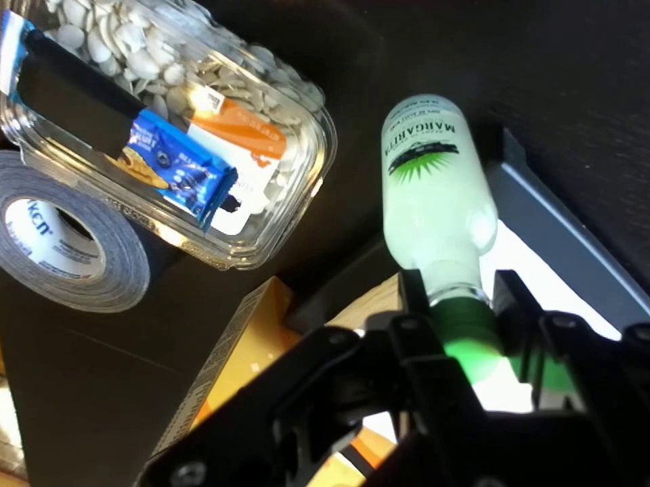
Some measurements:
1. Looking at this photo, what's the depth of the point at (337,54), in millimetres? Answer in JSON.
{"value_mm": 308}
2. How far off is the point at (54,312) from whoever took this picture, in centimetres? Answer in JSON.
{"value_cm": 55.1}
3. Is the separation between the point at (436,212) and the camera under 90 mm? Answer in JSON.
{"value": false}
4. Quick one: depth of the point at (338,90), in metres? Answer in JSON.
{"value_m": 0.322}
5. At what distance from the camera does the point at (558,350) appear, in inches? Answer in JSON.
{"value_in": 4.3}
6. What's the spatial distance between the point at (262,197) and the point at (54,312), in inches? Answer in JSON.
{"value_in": 14.6}
